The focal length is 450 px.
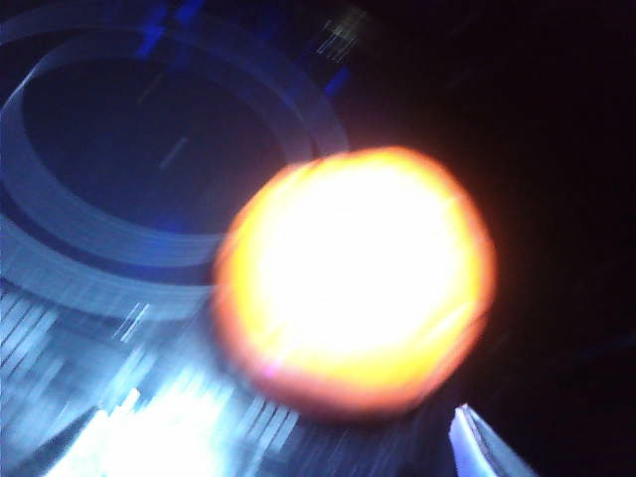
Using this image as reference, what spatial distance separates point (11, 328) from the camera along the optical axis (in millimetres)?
130

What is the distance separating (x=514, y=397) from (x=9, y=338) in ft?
0.496

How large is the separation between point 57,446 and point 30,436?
0.054m

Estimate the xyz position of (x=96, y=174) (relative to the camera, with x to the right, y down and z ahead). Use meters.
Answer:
(-0.081, -0.022, 0.161)

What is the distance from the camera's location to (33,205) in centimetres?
14.9

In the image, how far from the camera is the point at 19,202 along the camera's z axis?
0.147m

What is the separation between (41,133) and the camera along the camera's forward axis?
161 mm

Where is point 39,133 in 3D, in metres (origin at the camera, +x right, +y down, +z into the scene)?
(-0.101, -0.036, 0.160)

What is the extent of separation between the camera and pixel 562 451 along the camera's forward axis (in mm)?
117

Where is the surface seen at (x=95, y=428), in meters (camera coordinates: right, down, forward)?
(-0.043, 0.036, 0.085)

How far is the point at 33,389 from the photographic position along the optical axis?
0.125 m

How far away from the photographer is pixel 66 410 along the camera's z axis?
12.5 centimetres

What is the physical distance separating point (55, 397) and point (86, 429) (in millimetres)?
53

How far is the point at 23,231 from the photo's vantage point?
14.4 centimetres

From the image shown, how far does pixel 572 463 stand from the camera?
113mm
